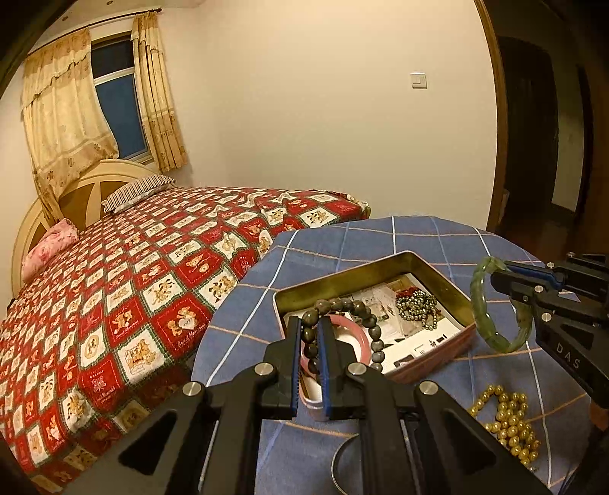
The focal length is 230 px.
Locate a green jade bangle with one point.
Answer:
(491,328)

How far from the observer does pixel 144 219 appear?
36.06 inches

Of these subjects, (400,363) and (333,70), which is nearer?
(400,363)

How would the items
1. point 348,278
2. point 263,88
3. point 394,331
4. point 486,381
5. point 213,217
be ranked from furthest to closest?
point 263,88, point 213,217, point 348,278, point 394,331, point 486,381

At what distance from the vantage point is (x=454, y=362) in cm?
20.1

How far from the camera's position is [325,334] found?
10.0cm

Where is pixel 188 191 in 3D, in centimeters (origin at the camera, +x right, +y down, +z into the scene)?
(-70.2, -41.7, 121.1)

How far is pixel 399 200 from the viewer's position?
1.412 metres

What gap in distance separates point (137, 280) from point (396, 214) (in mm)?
1486

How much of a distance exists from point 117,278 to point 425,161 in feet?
4.956

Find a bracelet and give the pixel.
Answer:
[345,324]

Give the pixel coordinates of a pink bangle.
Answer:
(360,337)

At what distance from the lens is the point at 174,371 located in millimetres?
292

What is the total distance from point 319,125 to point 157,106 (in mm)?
1522

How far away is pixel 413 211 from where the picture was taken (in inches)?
54.66

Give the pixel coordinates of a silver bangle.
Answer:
(339, 461)

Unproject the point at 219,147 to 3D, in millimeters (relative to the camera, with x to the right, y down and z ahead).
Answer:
(-951, -1248, 2192)

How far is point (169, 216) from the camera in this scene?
2.698ft

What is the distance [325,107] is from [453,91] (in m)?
0.846

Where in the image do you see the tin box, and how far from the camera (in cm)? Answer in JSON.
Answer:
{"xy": [381, 267], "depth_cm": 30.9}

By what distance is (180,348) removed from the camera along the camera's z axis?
0.301 meters

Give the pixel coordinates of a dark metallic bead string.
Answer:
(417, 307)
